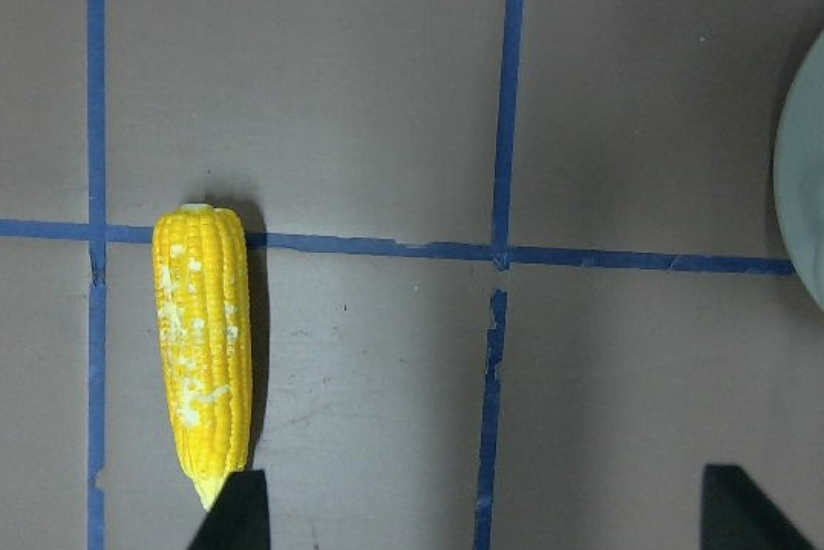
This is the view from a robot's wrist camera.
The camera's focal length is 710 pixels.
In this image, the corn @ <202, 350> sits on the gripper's left.
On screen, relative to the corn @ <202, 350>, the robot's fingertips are lower.
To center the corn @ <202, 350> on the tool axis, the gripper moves 133 mm left and 33 mm down.
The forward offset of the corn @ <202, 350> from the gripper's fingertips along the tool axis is 220 mm.
